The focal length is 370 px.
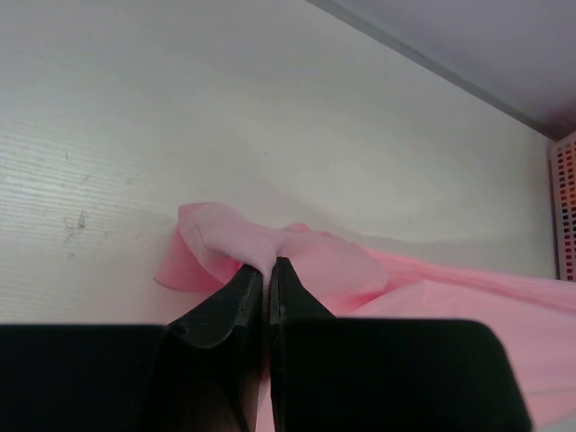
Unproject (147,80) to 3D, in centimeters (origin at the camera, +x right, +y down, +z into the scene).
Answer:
(-11.4, -11.0, 29.5)

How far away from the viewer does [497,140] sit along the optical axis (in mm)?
539

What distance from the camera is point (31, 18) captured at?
260mm

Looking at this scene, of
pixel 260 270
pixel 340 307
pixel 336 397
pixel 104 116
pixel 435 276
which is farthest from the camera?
pixel 435 276

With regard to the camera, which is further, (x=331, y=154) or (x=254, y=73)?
(x=331, y=154)

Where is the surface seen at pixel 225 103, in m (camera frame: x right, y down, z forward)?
(-0.056, -0.100, 0.326)

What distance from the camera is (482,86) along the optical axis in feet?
1.826

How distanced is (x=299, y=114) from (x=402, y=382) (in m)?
0.354

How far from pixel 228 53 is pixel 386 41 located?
23.9 cm

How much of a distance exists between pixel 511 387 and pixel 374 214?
1.217ft

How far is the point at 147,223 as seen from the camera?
0.276 meters

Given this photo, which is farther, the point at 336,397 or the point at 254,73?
the point at 254,73

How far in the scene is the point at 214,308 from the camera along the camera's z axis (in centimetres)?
8.9

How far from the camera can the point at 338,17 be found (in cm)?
43.1

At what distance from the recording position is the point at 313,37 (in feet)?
1.286

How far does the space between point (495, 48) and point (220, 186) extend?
0.426 meters

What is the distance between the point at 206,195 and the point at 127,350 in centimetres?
27.1

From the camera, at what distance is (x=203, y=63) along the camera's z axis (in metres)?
0.322

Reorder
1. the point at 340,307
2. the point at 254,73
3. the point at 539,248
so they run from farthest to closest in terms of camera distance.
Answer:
the point at 539,248, the point at 254,73, the point at 340,307

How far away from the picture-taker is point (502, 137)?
549mm

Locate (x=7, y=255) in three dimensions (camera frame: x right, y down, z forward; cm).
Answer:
(-18.1, 2.6, 22.9)

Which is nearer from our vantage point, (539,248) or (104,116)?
(104,116)

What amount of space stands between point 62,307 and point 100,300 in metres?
0.023
